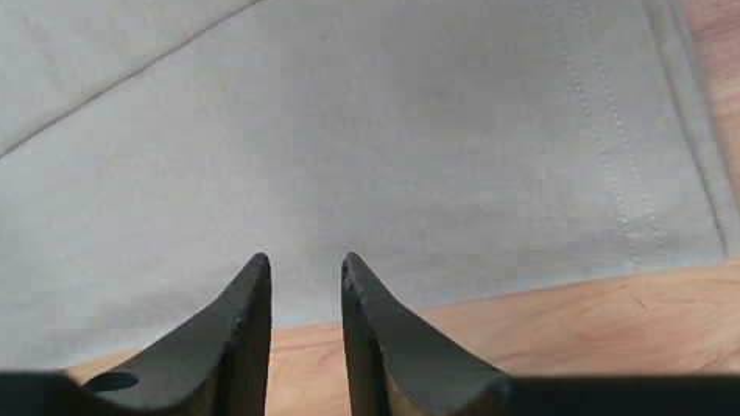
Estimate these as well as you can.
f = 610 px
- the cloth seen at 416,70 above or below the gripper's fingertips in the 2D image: above
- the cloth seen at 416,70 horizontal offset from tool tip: right by 3 centimetres
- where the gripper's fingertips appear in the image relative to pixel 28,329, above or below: above
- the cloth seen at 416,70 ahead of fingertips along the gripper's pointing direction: 6 centimetres
